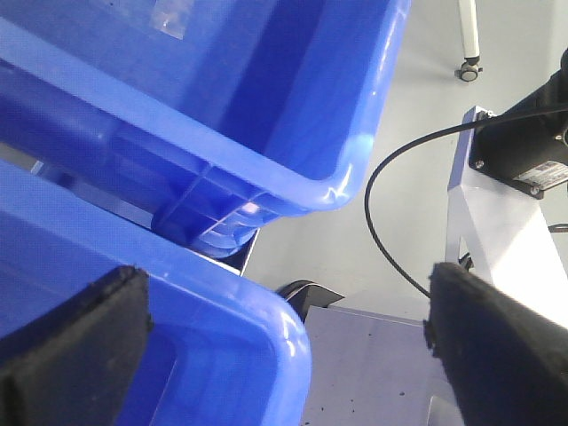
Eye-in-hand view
[request] i need the depth for pixel column 173, row 377
Report lengths in m.
[reply] 0.295m.
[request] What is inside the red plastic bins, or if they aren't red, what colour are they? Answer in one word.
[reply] Blue
[request] Find the distance between pixel column 382, row 276 and the camera. Report lengths in m.
[reply] 1.205m.
[request] Find the distance between the floor at column 426, row 80 and the camera. Report lengths in m.
[reply] 1.610m.
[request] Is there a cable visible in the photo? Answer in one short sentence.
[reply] Yes, a cable curves down on the right side.
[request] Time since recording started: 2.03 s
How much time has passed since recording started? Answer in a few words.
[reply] 2.03 seconds
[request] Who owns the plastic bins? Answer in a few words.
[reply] Can't tell from the photo.
